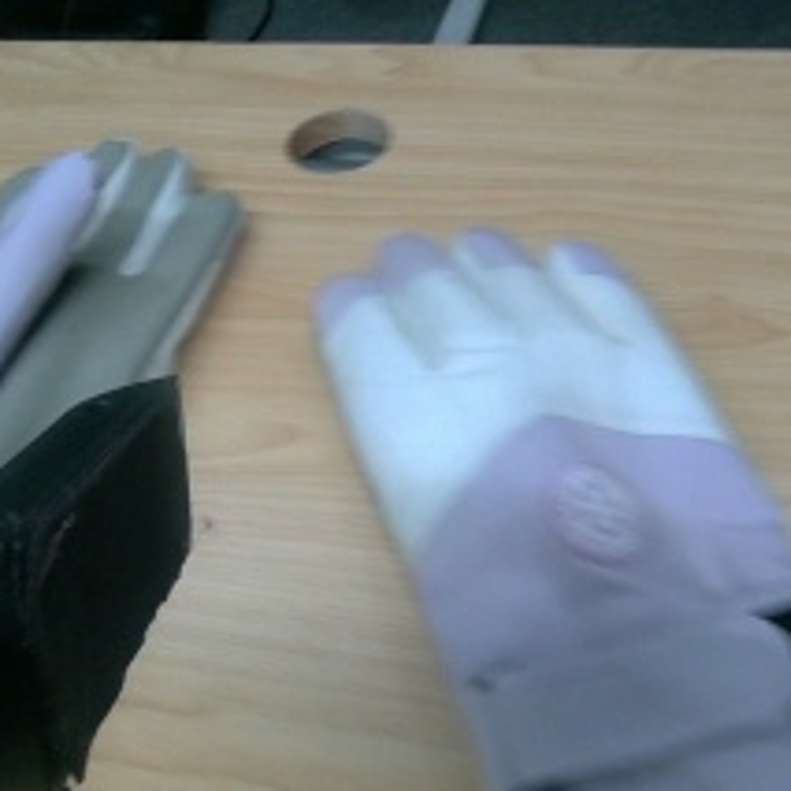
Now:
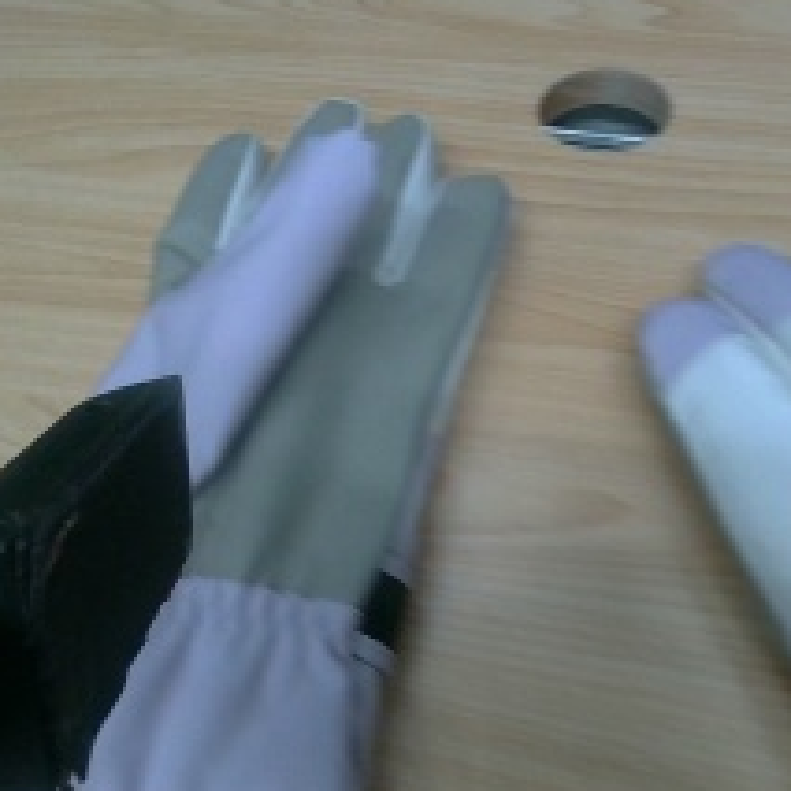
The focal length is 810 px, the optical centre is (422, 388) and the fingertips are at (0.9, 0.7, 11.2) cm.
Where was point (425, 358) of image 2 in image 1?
[146, 330]
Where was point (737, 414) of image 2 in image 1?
[365, 353]
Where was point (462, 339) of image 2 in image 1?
[182, 315]
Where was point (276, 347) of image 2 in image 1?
[12, 323]
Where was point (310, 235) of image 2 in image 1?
[37, 237]
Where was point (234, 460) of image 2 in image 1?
out of view
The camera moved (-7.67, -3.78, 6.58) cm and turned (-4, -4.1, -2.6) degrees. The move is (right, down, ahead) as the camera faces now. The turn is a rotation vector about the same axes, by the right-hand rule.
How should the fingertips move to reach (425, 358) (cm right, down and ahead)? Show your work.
Match in image 1: (146, 330)
Lens distortion: small
Without the rotation = (146, 330) rotated by (4, 4.1, 2.6) degrees = (211, 264)
Disparity in x = 211 - 425 = -214 px
Pixels from centre = 211 - 422 = -211 px
Depth = (focal length · move right - pixels from centre · move ahead) / disparity = (810 · (-7.67) - (-211) · 6.58) / (-214) = (-6212.7 - (-1388.38)) / (-214) = -4824.32 / (-214) = 22.5 cm
Right of the camera = (x - centre x) · depth / focal length = (425 - 422) · 22.5 / 810 = 0.1 cm
Down from the camera = (y - centre y) · depth / focal length = (358 - 388) · 22.5 / 810 = -0.8 cm
From the fingertips = (right, down, depth) - fingertips = (0.1, -0.8, 22.5) - (0.9, 0.7, 11.2) = (-0.8, -1.5, 11.3) cm
Would the fingertips close on that exact spot? no
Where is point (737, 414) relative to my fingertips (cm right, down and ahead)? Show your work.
Match in image 1: (365, 353)
Lens distortion: small
Without the rotation = (365, 353) rotated by (4, 4.1, 2.6) degrees = (426, 295)
Disparity in x = 426 - 737 = -311 px
Pixels from centre = 426 - 422 = 4 px
Depth = (focal length · move right - pixels from centre · move ahead) / disparity = (810 · (-7.67) - 4 · 6.58) / (-311) = (-6212.7 - 26.32) / (-311) = -6239.02 / (-311) = 20.1 cm
Right of the camera = (x - centre x) · depth / focal length = (737 - 422) · 20.1 / 810 = 7.8 cm
Down from the camera = (y - centre y) · depth / focal length = (414 - 388) · 20.1 / 810 = 0.6 cm
From the fingertips = (right, down, depth) - fingertips = (7.8, 0.6, 20.1) - (0.9, 0.7, 11.2) = (6.9, -0.1, 8.9) cm
Would the fingertips close on that exact spot? no
